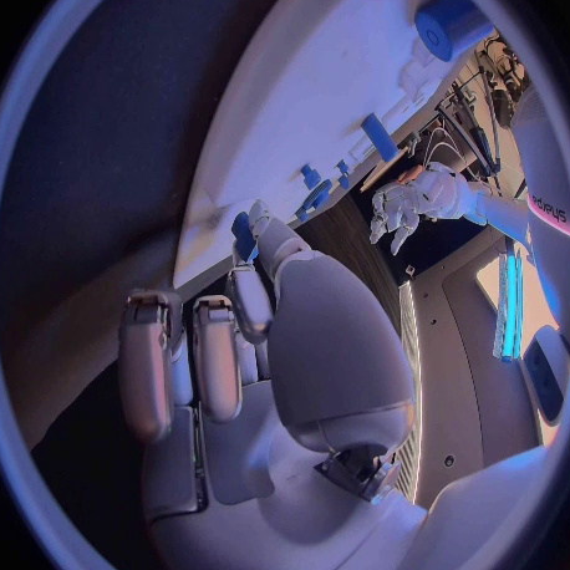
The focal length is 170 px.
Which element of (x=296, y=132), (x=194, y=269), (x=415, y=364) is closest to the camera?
(x=296, y=132)

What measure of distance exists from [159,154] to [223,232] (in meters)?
0.096

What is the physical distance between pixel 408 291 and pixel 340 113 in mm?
3120

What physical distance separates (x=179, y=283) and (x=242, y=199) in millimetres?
109

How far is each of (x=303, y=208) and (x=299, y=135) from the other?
0.218m

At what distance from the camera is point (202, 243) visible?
0.128 meters

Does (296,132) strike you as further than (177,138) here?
Yes

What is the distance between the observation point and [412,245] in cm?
235.1

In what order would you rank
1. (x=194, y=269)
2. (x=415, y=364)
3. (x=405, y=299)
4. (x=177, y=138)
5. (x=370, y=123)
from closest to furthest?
(x=177, y=138), (x=370, y=123), (x=194, y=269), (x=415, y=364), (x=405, y=299)

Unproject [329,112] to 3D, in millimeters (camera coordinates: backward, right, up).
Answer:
(-71, 24, 75)

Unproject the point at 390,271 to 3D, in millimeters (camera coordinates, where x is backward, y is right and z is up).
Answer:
(-2557, 1811, 174)

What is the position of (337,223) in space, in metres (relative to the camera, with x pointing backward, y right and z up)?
(-1.600, 0.534, 0.497)

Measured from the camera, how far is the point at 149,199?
0.060m

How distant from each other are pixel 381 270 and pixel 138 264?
256.0 cm

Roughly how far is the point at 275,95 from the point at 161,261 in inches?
4.56

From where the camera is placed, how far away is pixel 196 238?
113 millimetres

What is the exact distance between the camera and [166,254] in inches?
4.10

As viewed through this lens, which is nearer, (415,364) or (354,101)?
(354,101)

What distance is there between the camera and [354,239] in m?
1.772

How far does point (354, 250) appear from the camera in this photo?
5.415ft

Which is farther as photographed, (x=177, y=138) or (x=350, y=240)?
(x=350, y=240)

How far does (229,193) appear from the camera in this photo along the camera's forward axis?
7.7 cm

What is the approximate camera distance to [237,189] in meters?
0.079
